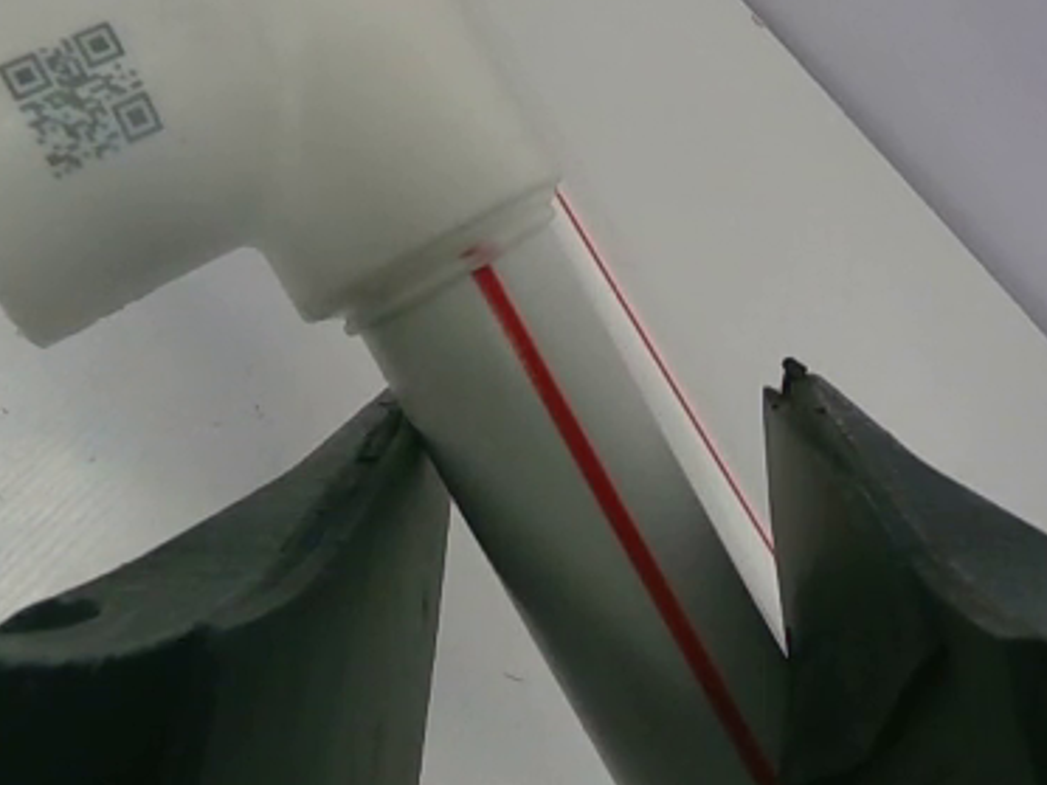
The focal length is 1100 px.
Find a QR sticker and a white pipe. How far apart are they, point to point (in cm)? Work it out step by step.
QR sticker: at (83, 97), depth ≈ 9.9 cm
White pipe: at (569, 485), depth ≈ 11.9 cm
Difference in the image plane ≈ 5.8 cm
Depth difference = 11.9 - 9.9 = 2.0 cm
Distance = sqrt(difference in the image plane^2 + depth difference^2) = sqrt(5.8^2 + 2.0^2) = 6.1 cm
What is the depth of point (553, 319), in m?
0.119
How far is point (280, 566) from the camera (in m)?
0.083
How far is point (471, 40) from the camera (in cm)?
11.9
